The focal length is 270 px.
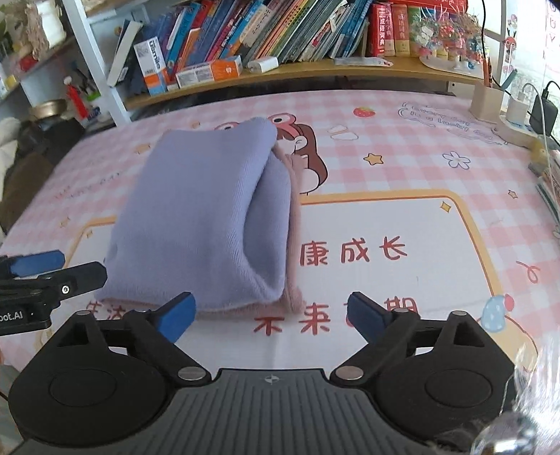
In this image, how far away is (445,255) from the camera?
8.51 inches

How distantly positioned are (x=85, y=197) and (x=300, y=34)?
53.4 cm

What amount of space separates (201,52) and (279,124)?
317mm

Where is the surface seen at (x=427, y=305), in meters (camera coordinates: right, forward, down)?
(0.122, 0.191, 0.063)

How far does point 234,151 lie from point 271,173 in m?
0.045

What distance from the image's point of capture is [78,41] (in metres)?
0.368

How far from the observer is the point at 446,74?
42.9 cm

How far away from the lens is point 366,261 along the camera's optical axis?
0.747ft

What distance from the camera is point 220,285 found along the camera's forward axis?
181 millimetres

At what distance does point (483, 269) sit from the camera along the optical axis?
0.651ft

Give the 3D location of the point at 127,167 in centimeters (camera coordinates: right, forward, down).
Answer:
(-26.3, 40.5, -10.6)

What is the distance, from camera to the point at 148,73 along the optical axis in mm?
490

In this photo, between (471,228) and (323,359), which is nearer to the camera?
(323,359)

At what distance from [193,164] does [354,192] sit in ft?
0.566

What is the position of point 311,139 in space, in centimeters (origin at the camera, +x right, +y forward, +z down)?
(4.5, 36.5, -12.5)

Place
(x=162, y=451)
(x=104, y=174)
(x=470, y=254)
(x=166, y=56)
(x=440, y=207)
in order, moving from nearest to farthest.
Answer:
1. (x=162, y=451)
2. (x=470, y=254)
3. (x=440, y=207)
4. (x=104, y=174)
5. (x=166, y=56)

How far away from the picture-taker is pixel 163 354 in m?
0.061

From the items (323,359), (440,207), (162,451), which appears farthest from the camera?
(440,207)

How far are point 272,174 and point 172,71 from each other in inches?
20.17

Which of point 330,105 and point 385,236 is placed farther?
point 330,105

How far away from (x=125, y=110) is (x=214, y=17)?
1.041ft

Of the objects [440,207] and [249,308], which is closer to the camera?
[249,308]

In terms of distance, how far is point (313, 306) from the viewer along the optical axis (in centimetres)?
20.8
